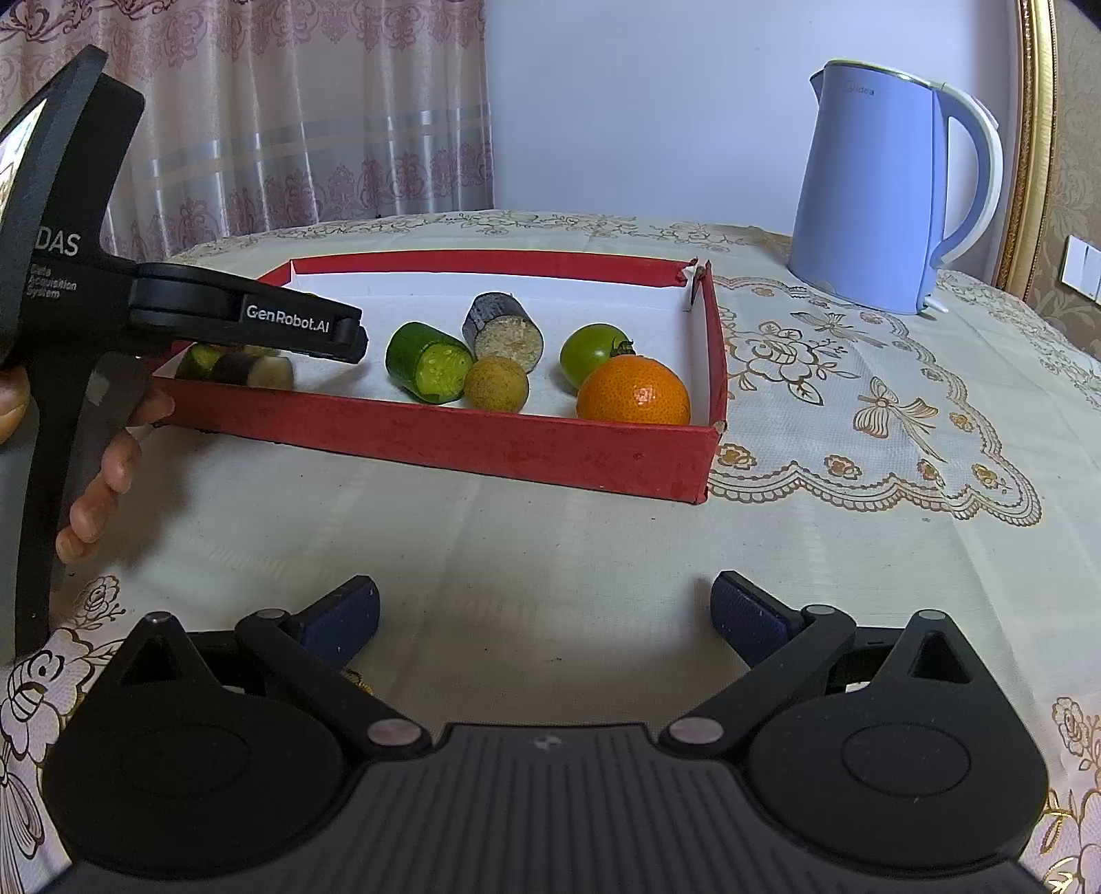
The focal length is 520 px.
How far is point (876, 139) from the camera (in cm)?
31.1
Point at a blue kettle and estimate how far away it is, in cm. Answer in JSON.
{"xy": [869, 240], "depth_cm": 36.1}
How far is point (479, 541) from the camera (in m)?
0.177
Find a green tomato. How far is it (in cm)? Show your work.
Position in the image: (586, 349)
Opposite edges: (563, 371), (614, 326)
Size in pixels = √((614 − 563)² + (371 − 326)²) = 68 px
True size ≈ 3.2 cm
Distance = focal length × true size / size in pixels = 520 × 3.2 / 68 = 24.5 cm
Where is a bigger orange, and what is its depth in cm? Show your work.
Position in the image: (628, 386)
Opposite edges: (581, 385), (687, 391)
Size in pixels = √((687 − 581)² + (391 − 385)²) = 106 px
True size ≈ 4.0 cm
Distance = focal length × true size / size in pixels = 520 × 4.0 / 106 = 19.6 cm
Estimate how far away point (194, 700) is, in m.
0.053
